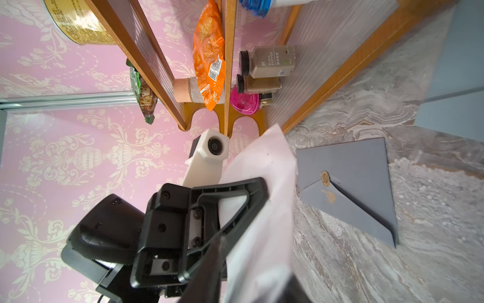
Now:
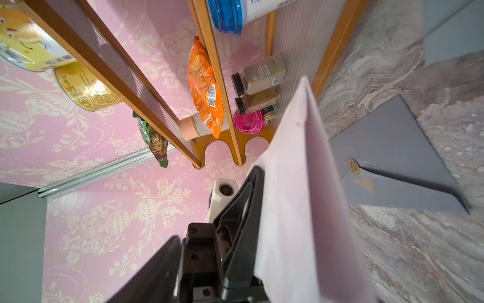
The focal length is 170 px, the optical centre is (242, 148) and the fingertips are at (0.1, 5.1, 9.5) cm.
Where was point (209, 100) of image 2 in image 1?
[211, 73]
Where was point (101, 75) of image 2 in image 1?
[99, 11]
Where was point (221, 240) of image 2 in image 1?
[194, 219]
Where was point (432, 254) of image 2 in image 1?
[359, 264]
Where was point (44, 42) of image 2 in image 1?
out of view
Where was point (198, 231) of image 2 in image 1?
[171, 197]
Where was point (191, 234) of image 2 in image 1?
[163, 198]
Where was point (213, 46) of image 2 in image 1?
[232, 18]
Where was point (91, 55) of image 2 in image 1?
out of view
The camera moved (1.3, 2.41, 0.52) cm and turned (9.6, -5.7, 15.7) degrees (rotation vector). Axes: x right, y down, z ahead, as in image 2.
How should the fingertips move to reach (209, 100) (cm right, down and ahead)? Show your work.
Same point in image 1: (211, 73)
Lens distortion: small, but non-square pixels can throw off triangulation
Estimated depth ≈ 30.4 cm
Right of the camera ≈ -5.9 cm
Down from the camera ≈ -8.0 cm
Offset = (right, down, depth) - fingertips = (-5.9, -8.0, 30.4) - (0.1, 5.1, 9.5) = (-6.0, -13.1, 20.9) cm
Is that point where the fingertips would close? no
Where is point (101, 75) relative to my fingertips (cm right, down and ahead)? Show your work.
Same point in image 1: (99, 11)
Lens distortion: small, but non-square pixels can throw off triangulation
Estimated depth ≈ 20.2 cm
Right of the camera ≈ -16.8 cm
Down from the camera ≈ -8.2 cm
Offset = (right, down, depth) - fingertips = (-16.8, -8.2, 20.2) - (0.1, 5.1, 9.5) = (-16.9, -13.3, 10.7) cm
Is that point where the fingertips would close? no
